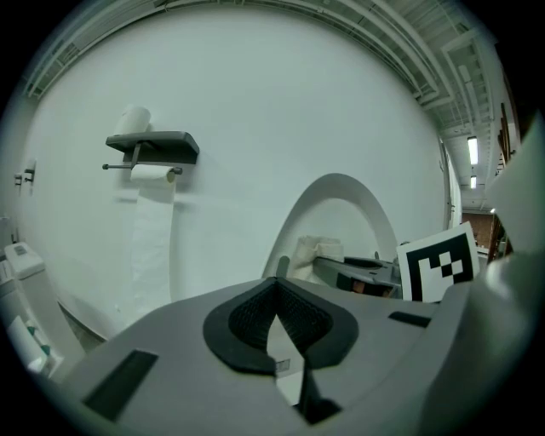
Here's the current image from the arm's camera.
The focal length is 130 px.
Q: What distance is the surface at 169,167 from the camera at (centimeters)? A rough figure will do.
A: 22 centimeters
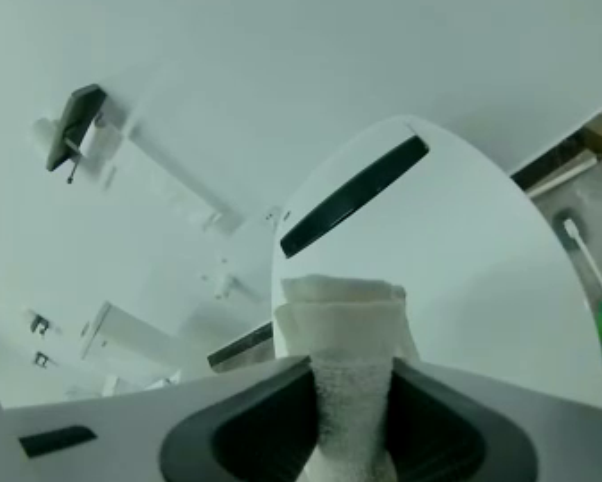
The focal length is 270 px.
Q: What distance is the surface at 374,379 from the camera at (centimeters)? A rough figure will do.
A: 9 centimeters
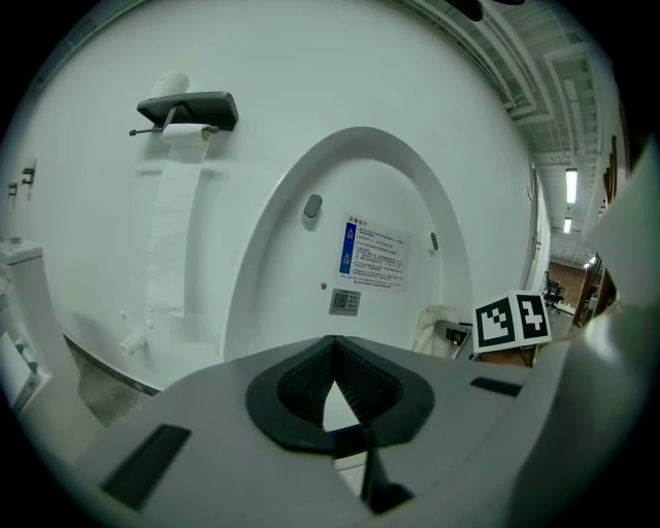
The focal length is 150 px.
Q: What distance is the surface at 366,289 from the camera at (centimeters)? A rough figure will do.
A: 24 centimeters
